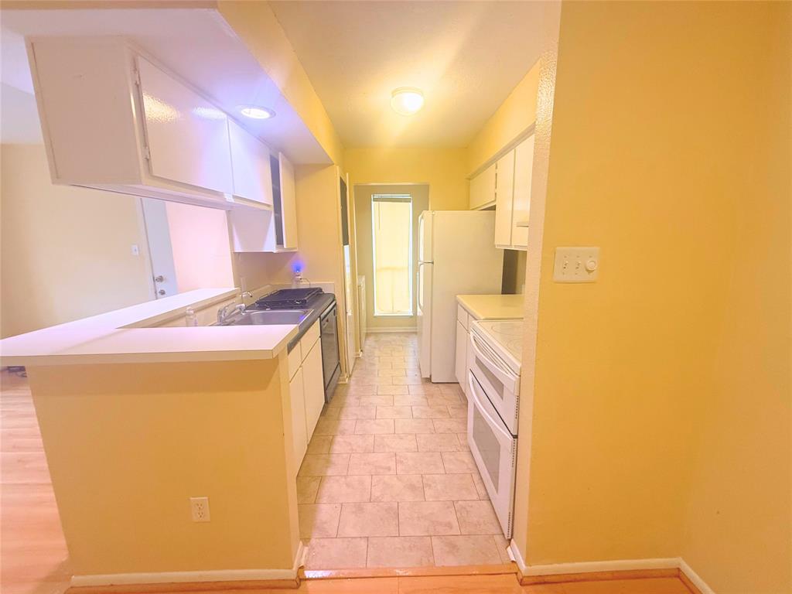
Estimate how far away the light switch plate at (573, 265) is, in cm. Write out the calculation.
Opposite edges: (553, 264), (599, 264)
Real span ≈ 16.2 cm
Apparent span = 599 - 553 = 46 px
Focal length ≈ 300 px
Distance = focal length * real span / apparent span = 300 * 16.2 / 46 = 105.7 cm
